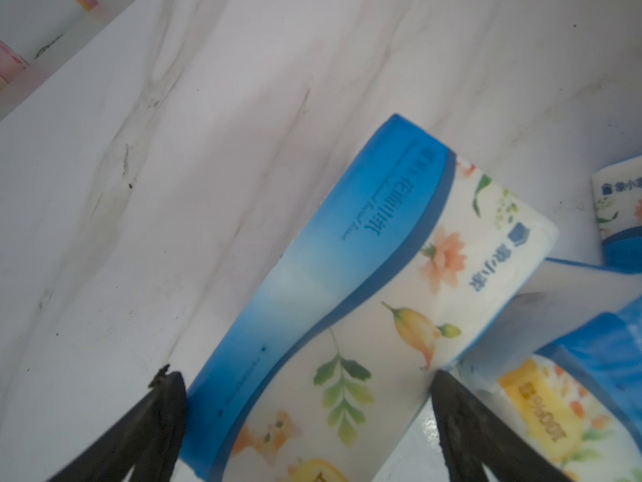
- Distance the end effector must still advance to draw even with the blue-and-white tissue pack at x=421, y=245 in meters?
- Close to 0.009 m.
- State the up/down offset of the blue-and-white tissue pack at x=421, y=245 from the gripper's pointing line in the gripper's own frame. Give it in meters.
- Shift 0.049 m up to line up.
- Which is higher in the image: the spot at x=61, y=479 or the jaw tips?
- The jaw tips are higher in the image.
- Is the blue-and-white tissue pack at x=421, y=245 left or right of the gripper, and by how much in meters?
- Should be 0.034 m to the right.
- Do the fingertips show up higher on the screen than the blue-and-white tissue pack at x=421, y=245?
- No.
